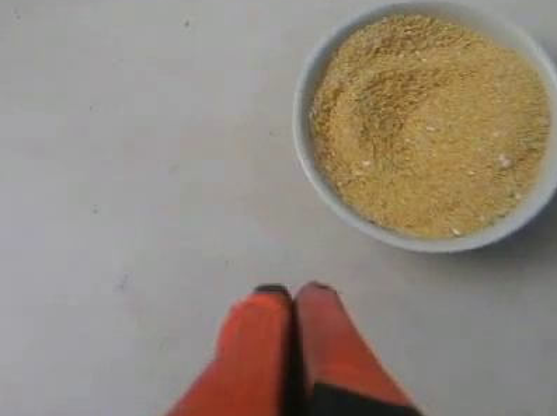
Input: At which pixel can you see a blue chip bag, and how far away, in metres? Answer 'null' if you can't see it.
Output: null
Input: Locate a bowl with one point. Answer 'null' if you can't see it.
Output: (434, 125)
